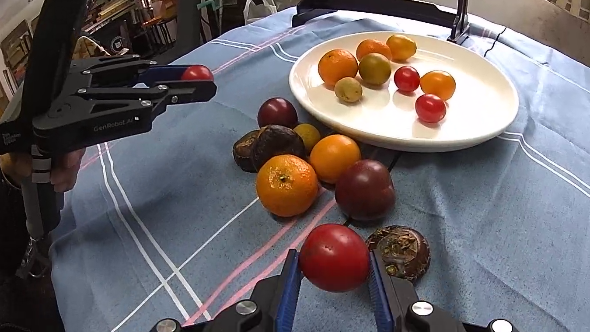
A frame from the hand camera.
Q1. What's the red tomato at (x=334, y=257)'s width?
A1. Measured across, the red tomato at (x=334, y=257) comes to 30 millimeters.

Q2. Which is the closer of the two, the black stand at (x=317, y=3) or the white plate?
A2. Looking at the black stand at (x=317, y=3) and the white plate, the camera sits closer to the white plate.

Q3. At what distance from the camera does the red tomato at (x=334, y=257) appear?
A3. Seen from the camera, the red tomato at (x=334, y=257) lies at a depth of 108 millimeters.

